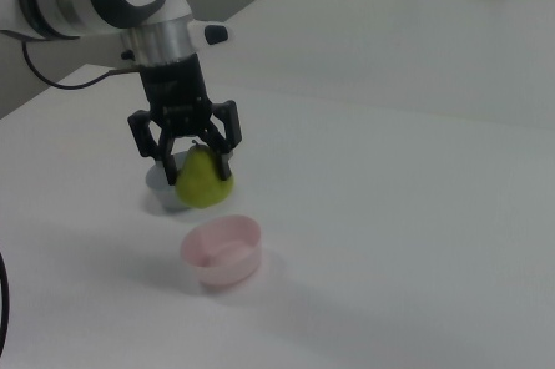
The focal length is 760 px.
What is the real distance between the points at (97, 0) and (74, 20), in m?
0.043
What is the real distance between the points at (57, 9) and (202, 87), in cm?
20.8
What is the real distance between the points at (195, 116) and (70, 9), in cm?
21.8
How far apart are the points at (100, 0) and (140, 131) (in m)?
0.236
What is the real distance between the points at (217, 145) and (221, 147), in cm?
0.6
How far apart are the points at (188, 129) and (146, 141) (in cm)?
6.5
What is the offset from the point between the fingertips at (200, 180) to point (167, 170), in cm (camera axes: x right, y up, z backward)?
-4.1, 1.4, 1.1
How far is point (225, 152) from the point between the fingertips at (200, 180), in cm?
6.2
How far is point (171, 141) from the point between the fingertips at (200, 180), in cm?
6.5
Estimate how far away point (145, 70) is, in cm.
95.8
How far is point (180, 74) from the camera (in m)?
0.945
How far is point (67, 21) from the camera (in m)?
0.833
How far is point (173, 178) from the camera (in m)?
1.030
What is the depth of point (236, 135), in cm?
100.5
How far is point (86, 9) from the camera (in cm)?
81.2
